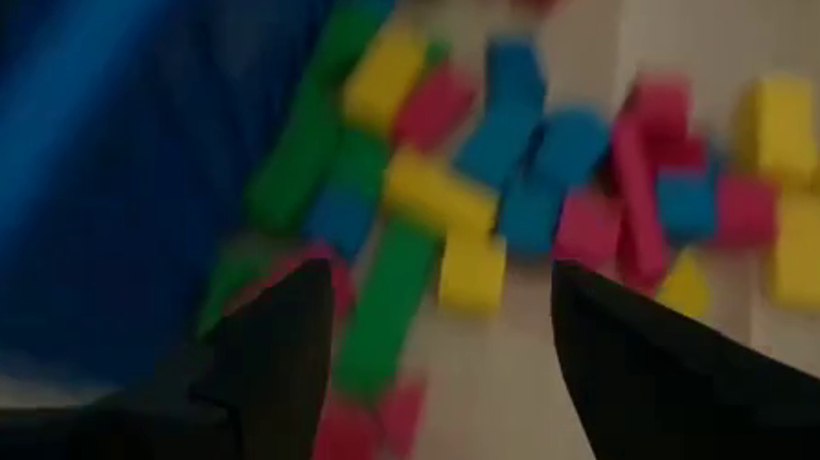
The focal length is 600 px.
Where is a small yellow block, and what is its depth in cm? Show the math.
Pixel: (473, 256)
Opposite edges: (467, 313), (477, 237)
Size in pixels = √((477 - 467)² + (313 - 237)²) = 77 px
True size ≈ 3.8 cm
Distance = focal length × true size / size in pixels = 600 × 3.8 / 77 = 29.6 cm
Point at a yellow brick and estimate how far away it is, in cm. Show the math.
Pixel: (804, 247)
Opposite edges: (803, 192), (803, 310)
Size in pixels = 310 - 192 = 118 px
True size ≈ 6.5 cm
Distance = focal length × true size / size in pixels = 600 × 6.5 / 118 = 33.1 cm
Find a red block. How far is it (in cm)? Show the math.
Pixel: (436, 105)
Opposite edges: (414, 92), (453, 128)
Size in pixels = √((453 - 414)² + (128 - 92)²) = 53 px
True size ≈ 3.1 cm
Distance = focal length × true size / size in pixels = 600 × 3.1 / 53 = 35.1 cm
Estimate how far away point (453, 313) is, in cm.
31.4
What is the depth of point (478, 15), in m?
0.40
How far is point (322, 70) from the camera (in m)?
0.35
